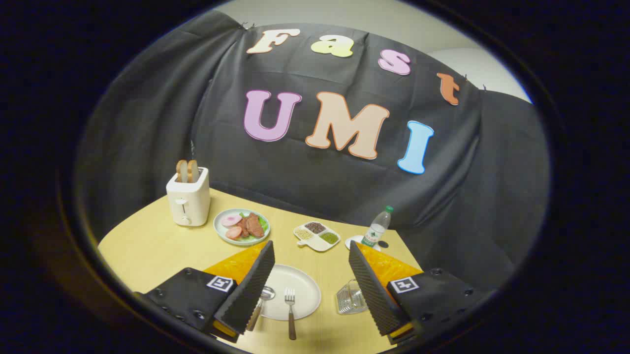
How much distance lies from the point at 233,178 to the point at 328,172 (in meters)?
0.537

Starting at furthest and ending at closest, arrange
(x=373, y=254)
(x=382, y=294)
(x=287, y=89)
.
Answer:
(x=287, y=89) > (x=373, y=254) > (x=382, y=294)

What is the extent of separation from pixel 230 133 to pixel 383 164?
0.849 meters

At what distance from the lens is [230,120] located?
72.4 centimetres

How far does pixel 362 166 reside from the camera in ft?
2.640

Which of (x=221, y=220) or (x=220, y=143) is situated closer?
(x=221, y=220)

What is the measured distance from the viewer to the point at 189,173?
43.4cm

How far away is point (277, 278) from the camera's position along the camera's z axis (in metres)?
0.342

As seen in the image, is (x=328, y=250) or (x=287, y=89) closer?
(x=328, y=250)

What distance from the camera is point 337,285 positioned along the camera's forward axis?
14.70 inches

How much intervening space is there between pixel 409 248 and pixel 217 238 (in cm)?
110.8

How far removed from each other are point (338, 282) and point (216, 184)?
34.69 inches

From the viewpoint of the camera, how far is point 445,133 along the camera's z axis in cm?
69.9

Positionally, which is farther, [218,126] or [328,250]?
[218,126]

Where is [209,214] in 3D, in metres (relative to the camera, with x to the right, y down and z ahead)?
(-0.423, 0.136, 0.513)

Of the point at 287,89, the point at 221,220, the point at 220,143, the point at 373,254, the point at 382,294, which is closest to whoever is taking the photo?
the point at 382,294

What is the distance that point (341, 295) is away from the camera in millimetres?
299

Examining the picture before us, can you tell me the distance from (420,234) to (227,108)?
1484mm

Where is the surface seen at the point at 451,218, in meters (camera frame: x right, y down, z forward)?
(0.794, 0.239, 0.708)

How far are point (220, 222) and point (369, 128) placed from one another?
0.814 metres

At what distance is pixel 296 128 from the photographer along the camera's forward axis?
75.2 cm

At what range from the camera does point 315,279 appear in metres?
0.383

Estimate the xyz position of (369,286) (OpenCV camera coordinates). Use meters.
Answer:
(0.032, 0.077, 0.080)
